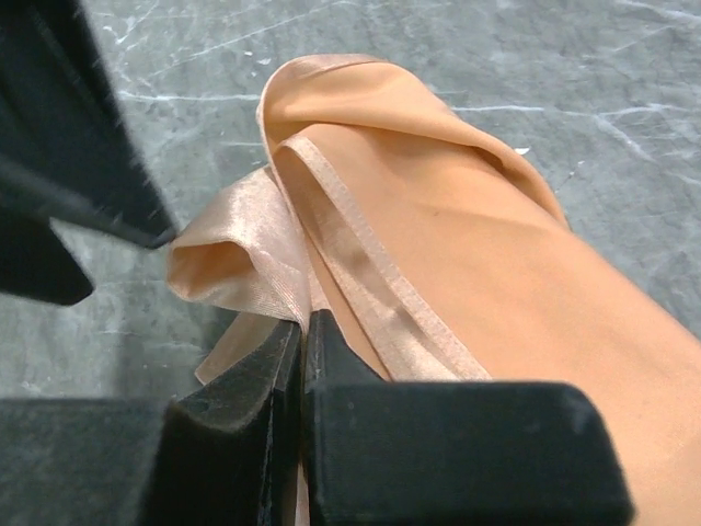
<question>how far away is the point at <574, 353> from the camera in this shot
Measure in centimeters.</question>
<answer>15.2 cm</answer>
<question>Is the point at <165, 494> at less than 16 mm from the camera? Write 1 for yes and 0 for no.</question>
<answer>0</answer>
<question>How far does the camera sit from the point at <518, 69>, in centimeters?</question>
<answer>22.5 cm</answer>
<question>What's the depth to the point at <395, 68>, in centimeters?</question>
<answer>18.8 cm</answer>
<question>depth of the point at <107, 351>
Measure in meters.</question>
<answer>0.200 m</answer>
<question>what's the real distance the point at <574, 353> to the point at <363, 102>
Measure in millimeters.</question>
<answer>116 mm</answer>
